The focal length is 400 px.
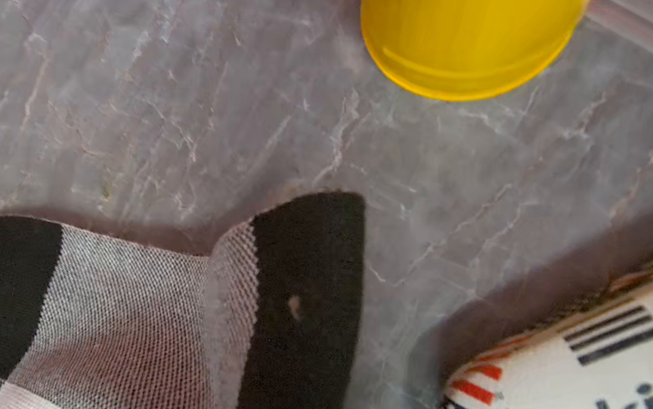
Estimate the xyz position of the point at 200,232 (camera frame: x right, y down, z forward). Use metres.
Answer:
(-0.065, 0.013, 0.196)

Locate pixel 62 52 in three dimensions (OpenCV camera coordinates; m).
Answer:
(-0.168, -0.090, 0.240)

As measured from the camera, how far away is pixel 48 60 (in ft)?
0.787

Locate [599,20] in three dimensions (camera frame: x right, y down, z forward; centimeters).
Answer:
(11.5, -7.2, 20.5)

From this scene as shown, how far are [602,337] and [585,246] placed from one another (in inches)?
1.94

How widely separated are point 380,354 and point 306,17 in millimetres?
163

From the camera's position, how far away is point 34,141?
22.5cm

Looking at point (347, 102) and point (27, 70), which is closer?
point (347, 102)

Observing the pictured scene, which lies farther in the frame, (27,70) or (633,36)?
(27,70)

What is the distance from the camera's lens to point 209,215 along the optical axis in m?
0.198

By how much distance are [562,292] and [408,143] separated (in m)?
0.084

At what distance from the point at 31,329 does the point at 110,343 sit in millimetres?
49

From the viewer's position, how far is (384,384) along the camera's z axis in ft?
0.555

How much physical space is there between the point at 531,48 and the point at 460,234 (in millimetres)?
71

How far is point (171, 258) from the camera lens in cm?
19.2

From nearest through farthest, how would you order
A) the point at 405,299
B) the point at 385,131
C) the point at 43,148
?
the point at 405,299 < the point at 385,131 < the point at 43,148

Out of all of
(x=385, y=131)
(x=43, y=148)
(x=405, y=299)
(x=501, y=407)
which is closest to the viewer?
(x=501, y=407)

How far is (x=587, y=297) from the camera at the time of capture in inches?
6.51

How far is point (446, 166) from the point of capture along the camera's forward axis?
19.3 centimetres

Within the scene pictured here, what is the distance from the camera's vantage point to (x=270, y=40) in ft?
0.730

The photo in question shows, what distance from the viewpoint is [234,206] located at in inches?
7.81

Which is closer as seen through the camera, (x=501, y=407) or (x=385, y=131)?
(x=501, y=407)

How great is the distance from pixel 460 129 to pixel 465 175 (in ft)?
0.066
